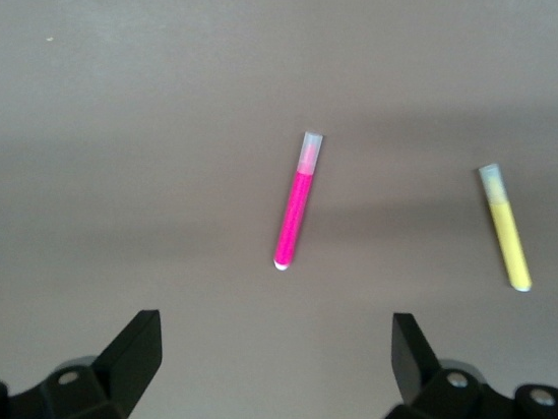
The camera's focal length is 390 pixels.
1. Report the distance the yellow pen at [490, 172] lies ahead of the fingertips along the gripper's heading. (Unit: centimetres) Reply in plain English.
Along the tool axis, the yellow pen at [490, 172] sits beyond the tool tip by 18.9 cm.
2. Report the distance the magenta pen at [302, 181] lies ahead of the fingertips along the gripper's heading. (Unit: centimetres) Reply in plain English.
Along the tool axis, the magenta pen at [302, 181] sits beyond the tool tip by 19.2 cm.
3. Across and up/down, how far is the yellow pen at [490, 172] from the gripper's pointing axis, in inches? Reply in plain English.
Aligning the claw with the yellow pen at [490, 172] in gripper coordinates takes 6.9 in to the right and 1.7 in up.
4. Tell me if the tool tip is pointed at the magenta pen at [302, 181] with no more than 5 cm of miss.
yes
